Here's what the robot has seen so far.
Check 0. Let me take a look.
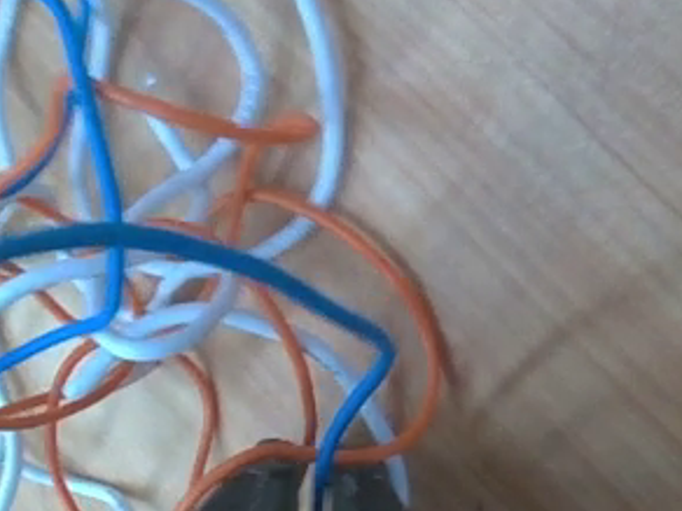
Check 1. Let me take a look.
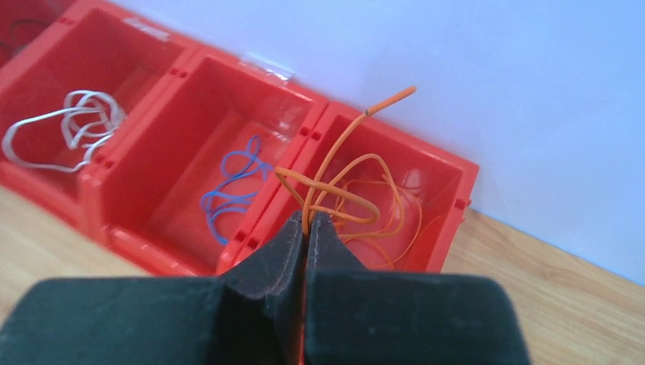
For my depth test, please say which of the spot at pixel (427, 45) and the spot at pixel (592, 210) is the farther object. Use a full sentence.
Of the spot at pixel (427, 45) and the spot at pixel (592, 210), the one with the larger depth is the spot at pixel (592, 210).

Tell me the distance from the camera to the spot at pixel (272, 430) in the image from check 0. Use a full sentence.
The spot at pixel (272, 430) in the image from check 0 appears at a camera distance of 0.158 metres.

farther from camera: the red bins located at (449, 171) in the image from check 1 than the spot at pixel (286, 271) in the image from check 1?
yes

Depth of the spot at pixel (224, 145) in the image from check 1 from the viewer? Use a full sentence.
The estimated depth of the spot at pixel (224, 145) in the image from check 1 from the camera is 0.316 metres.

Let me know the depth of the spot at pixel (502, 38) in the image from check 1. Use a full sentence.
Along the camera's viewing axis, the spot at pixel (502, 38) in the image from check 1 is 0.154 metres out.

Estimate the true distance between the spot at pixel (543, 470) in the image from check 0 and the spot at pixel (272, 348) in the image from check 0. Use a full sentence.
The direct distance between the spot at pixel (543, 470) in the image from check 0 and the spot at pixel (272, 348) in the image from check 0 works out to 0.046 metres.

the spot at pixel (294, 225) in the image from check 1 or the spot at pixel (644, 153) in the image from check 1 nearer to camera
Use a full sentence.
Of the two, the spot at pixel (294, 225) in the image from check 1 and the spot at pixel (644, 153) in the image from check 1, the one nearest the camera is the spot at pixel (294, 225) in the image from check 1.

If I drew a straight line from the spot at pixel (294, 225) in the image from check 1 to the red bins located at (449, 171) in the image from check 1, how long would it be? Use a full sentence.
Going straight from the spot at pixel (294, 225) in the image from check 1 to the red bins located at (449, 171) in the image from check 1 covers 0.157 metres.

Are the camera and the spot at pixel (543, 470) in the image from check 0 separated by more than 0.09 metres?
yes

